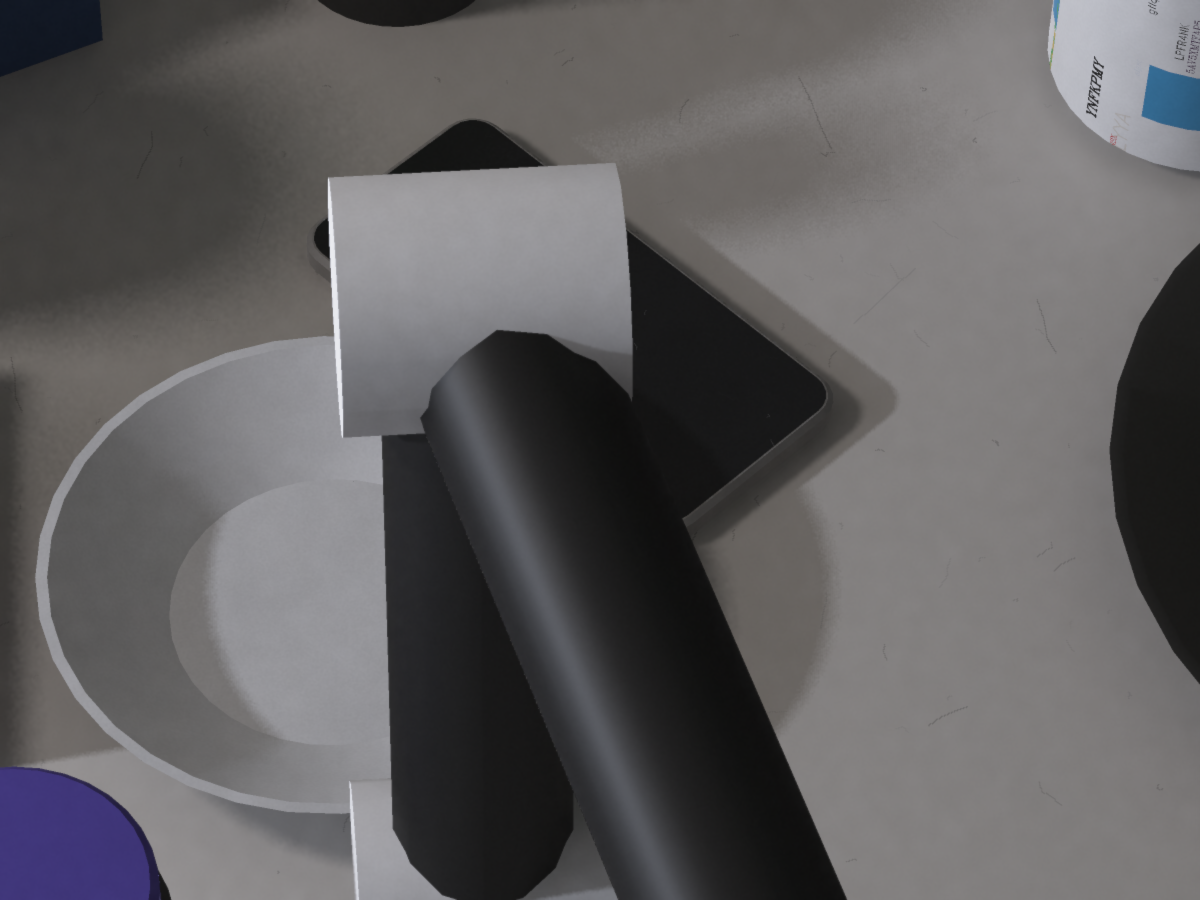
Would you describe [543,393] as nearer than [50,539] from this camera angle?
Yes

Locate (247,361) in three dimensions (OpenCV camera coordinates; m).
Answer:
(-0.093, -0.023, 1.360)

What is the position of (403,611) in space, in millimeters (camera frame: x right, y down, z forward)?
(-41, 33, 1064)

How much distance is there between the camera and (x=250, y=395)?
1.36 meters

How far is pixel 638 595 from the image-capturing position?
0.98m

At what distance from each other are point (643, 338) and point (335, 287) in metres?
0.38

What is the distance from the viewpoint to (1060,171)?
143.6cm

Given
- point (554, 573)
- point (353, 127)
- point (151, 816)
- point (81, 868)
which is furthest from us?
point (353, 127)

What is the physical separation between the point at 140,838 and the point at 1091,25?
1.363ft

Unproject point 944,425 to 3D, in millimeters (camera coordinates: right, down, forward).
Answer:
(92, -7, 1380)

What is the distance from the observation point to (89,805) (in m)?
1.14

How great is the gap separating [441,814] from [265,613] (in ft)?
0.80

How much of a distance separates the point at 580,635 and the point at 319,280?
44.5 centimetres

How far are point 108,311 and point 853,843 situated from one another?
25.9cm

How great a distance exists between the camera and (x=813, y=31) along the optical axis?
57.70 inches

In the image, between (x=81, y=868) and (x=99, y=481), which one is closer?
(x=81, y=868)

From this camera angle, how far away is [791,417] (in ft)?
4.50

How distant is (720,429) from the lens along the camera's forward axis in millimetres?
1368

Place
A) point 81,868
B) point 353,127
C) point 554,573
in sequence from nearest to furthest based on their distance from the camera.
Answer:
1. point 554,573
2. point 81,868
3. point 353,127

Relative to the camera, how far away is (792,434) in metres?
1.37

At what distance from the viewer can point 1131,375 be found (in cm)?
136.2

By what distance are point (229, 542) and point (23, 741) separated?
0.08 meters

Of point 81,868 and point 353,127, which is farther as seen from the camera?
point 353,127
